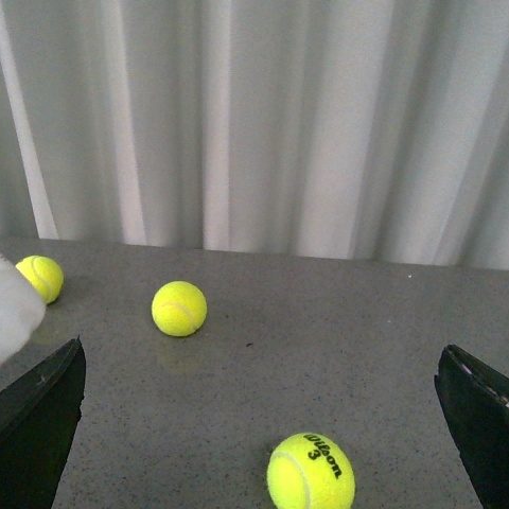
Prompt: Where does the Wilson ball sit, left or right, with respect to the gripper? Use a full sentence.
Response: To line up with the Wilson ball, the gripper must shift right.

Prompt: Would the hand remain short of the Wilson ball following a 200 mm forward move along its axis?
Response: No

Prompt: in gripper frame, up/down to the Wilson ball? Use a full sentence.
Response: The TCP, moving up or down in the tool frame to center on the Wilson ball, needs to go 210 mm down.

